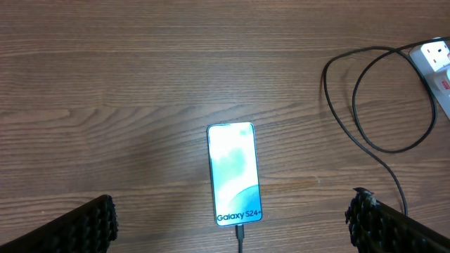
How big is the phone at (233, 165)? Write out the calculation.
Physical size ~ 15.8 cm
Opposite edges: (229, 124), (239, 224)
Apparent size = sqrt((239 - 229)**2 + (224 - 124)**2) = 100 px
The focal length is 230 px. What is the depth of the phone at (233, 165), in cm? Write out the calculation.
Depth = focal length * physical size / apparent size = 230 * 15.8 / 100 = 36.3 cm
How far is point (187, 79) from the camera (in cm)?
37.4
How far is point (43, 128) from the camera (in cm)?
33.0
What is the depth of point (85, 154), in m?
0.34
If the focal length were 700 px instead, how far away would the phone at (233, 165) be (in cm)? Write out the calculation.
Depth = focal length * physical size / apparent size = 700 * 15.8 / 100 = 110.6 cm
